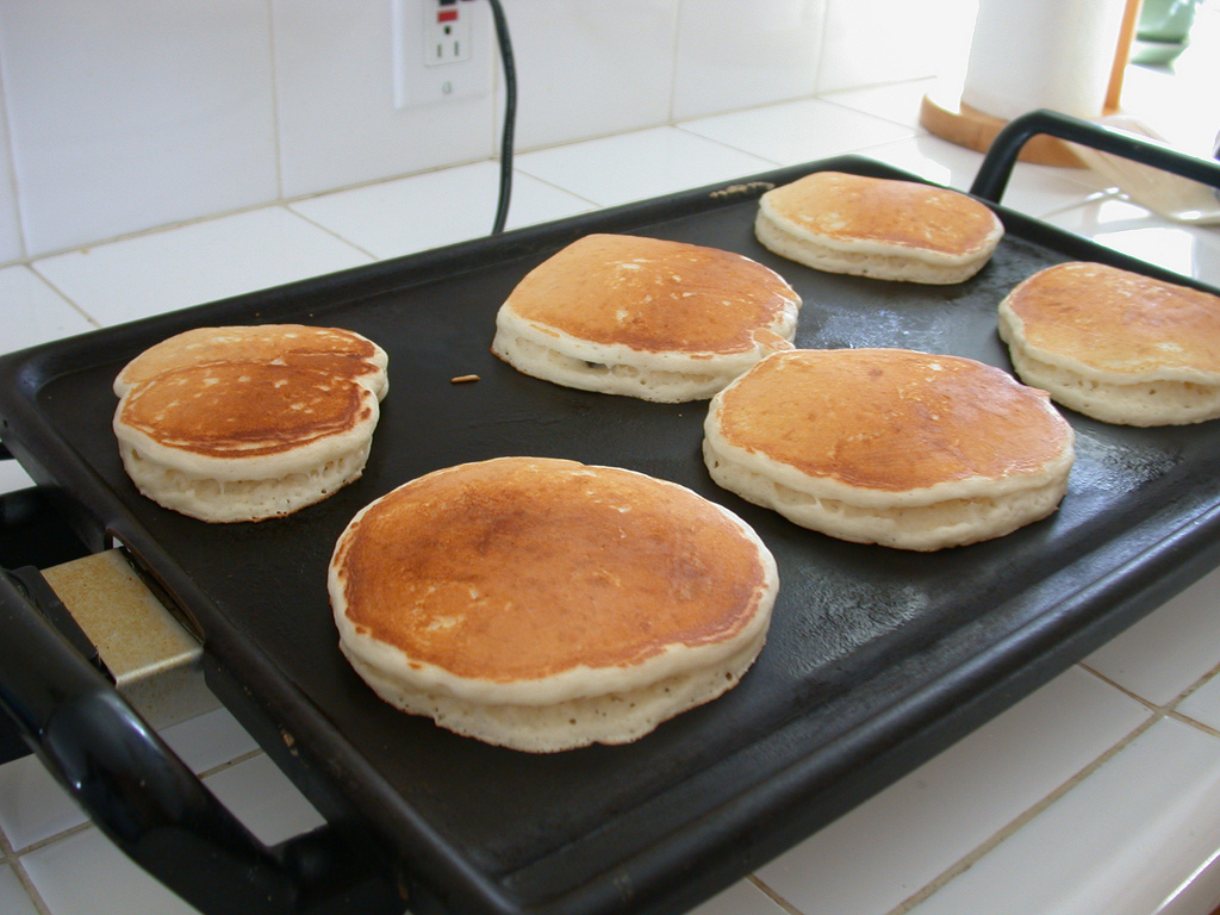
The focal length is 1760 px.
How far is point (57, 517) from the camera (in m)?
0.52
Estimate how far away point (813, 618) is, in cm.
48.2
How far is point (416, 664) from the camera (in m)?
0.43
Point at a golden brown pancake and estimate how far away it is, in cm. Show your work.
Location: (549, 601)
Endpoints: (334, 597), (769, 604)
Apparent size = sqrt((769 - 334)^2 + (604 - 597)^2) = 435 px
Real size: about 11.2 cm
Depth = focal length * real size / apparent size = 1760 * 11.2 / 435 = 45.3 cm
